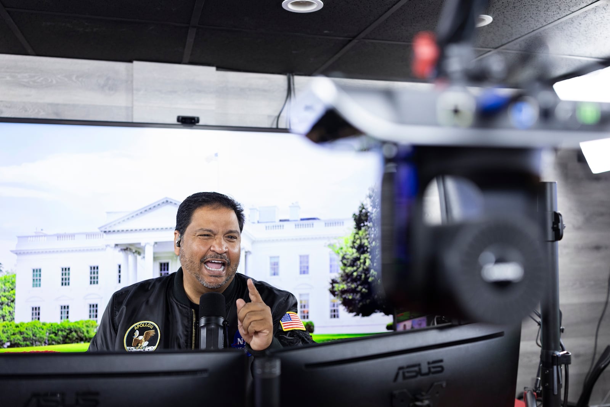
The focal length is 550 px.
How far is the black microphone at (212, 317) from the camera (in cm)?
138.7
